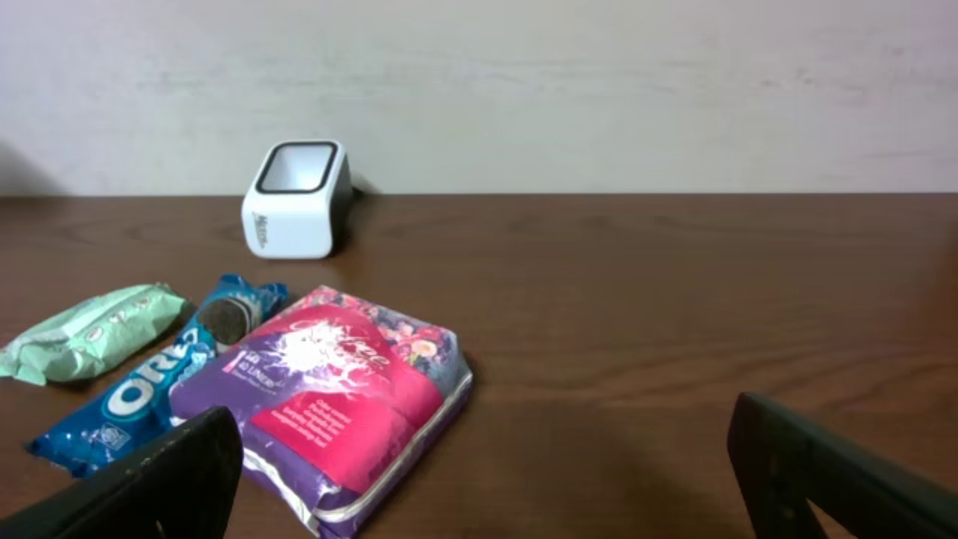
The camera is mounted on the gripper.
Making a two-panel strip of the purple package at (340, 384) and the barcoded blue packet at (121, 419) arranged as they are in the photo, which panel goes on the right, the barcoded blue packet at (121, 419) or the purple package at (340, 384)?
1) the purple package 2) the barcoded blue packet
1) the purple package
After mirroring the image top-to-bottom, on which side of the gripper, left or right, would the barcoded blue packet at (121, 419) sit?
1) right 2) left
2) left
